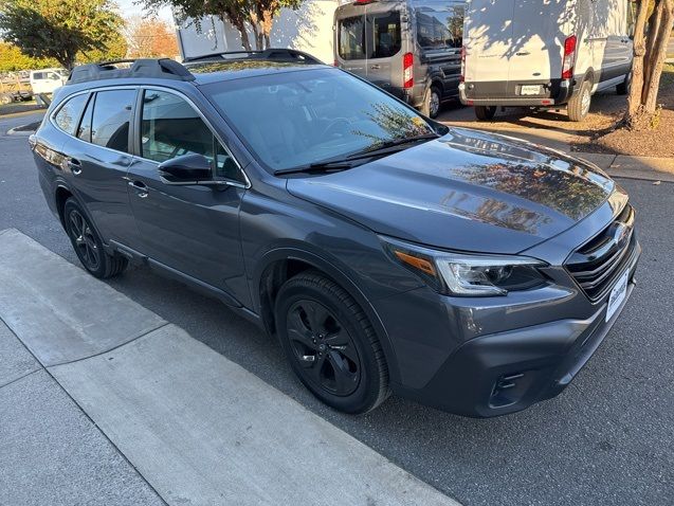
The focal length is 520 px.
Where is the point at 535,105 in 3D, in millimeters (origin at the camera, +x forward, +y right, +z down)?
(8786, 3360, -2493)

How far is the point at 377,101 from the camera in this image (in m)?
3.70

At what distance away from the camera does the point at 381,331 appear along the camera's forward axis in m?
2.28

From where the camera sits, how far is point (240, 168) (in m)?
2.81

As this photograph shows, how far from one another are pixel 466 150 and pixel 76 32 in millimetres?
21949

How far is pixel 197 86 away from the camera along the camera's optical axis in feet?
10.3

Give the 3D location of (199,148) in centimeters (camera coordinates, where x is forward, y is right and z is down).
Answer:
(308, -81, -62)

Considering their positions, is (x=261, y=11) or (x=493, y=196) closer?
(x=493, y=196)

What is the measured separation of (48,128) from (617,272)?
4.74m

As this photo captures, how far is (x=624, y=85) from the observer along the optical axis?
11985mm

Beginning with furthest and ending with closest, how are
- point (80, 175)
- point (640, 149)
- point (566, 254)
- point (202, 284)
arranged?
point (640, 149) → point (80, 175) → point (202, 284) → point (566, 254)

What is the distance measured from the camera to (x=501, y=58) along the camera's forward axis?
350 inches

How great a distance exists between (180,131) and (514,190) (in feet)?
6.63

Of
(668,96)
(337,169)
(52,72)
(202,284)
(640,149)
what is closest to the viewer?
(337,169)

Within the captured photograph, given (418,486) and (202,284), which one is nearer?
(418,486)

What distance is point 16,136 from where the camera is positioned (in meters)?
16.4

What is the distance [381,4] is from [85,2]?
15.2 meters

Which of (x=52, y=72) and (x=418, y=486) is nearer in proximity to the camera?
(x=418, y=486)

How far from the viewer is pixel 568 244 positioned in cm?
219

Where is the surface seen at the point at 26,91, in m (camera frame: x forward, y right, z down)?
(35.18, -20.94, -10.90)

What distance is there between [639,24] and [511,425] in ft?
22.0

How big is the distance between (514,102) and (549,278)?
25.3 ft

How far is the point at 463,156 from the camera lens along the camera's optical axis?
2.99 metres
